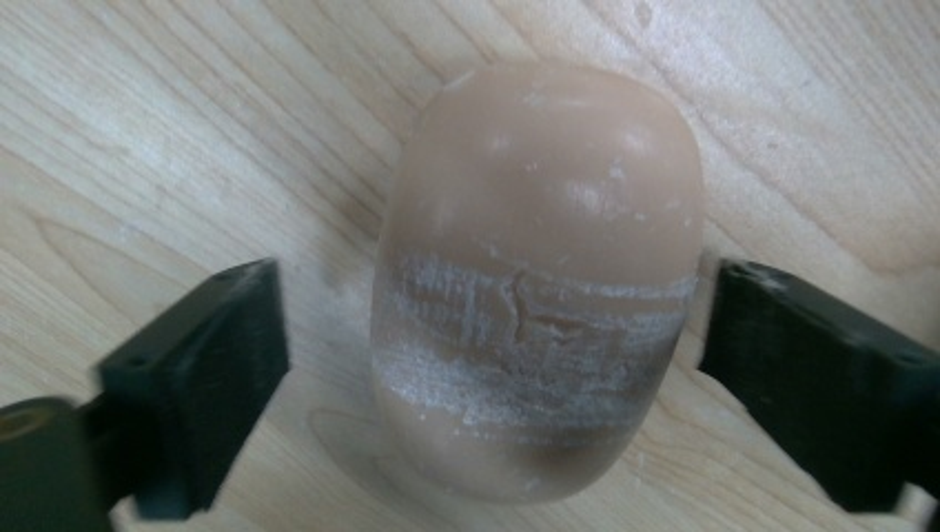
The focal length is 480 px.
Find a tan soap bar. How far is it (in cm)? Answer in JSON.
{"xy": [537, 278], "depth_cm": 7.4}
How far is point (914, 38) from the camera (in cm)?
8.4
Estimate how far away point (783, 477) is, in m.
0.124
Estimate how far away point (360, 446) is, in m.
0.128
